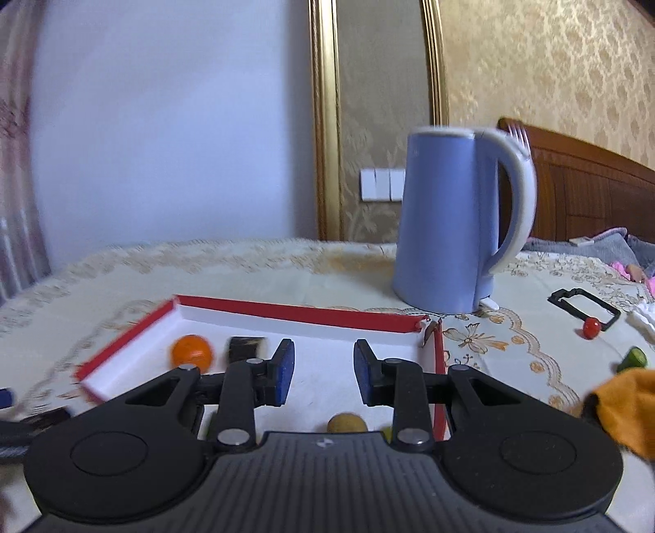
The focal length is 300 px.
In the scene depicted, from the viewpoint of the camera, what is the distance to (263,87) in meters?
0.830

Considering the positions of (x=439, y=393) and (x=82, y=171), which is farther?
(x=82, y=171)

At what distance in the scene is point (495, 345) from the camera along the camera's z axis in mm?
299

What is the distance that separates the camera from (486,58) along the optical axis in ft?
2.516

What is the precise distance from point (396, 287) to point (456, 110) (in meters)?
0.766

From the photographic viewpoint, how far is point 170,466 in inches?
1.72

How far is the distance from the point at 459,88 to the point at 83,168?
139.1 cm

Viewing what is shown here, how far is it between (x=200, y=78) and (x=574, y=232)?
145.2 cm

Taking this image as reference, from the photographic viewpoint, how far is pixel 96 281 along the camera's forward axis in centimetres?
51.4

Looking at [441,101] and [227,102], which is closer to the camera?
[441,101]

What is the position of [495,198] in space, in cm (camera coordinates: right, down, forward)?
(20.9, -9.1, 32.3)

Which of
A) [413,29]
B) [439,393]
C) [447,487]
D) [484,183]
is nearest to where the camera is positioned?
[447,487]

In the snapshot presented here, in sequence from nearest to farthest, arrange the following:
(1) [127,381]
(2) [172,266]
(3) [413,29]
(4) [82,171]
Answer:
(1) [127,381], (2) [172,266], (3) [413,29], (4) [82,171]

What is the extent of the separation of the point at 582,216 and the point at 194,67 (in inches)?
59.82

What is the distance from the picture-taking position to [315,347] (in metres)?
0.317

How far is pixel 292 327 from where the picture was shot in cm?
33.7

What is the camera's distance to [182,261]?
590mm

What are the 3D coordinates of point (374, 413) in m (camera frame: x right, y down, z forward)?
(0.042, 0.114, 0.231)

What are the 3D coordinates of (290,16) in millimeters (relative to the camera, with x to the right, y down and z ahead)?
(-107, -836, 735)

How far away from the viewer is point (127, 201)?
3.028 ft

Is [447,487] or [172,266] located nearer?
[447,487]

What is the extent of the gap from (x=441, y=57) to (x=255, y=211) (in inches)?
31.11

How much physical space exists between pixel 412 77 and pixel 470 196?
67.3cm
